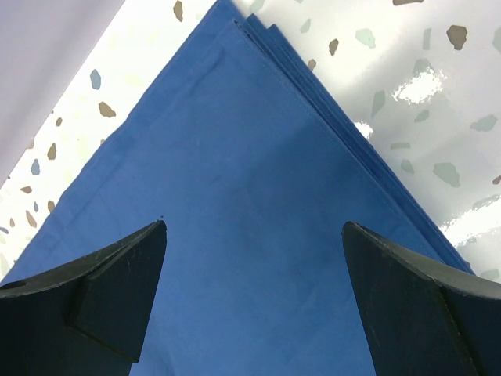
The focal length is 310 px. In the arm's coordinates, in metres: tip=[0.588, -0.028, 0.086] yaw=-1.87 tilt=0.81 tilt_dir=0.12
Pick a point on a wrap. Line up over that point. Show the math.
Wrap: at (234, 197)
Where the gripper would land: (292, 205)
Offset right in the picture ≈ -0.044 m
Offset up in the picture ≈ 0.003 m
Picture right, in the arm's axes = (cos(yaw), sin(yaw)) = (cos(-1.87), sin(-1.87)) = (-0.295, -0.956)
Picture up, in the arm's axes = (-sin(yaw), cos(yaw)) = (0.956, -0.295)
Move = offset right × picture right + offset up × picture up = -0.044 × (-0.295, -0.956) + 0.003 × (0.956, -0.295) = (0.016, 0.041) m
New position = tip + move = (0.588, -0.028) + (0.016, 0.041) = (0.604, 0.013) m
Length of the move = √(0.016² + 0.041²) = 0.044 m
Lined up before moving (within 0.02 m)? 0.044 ≥ 0.02, so no
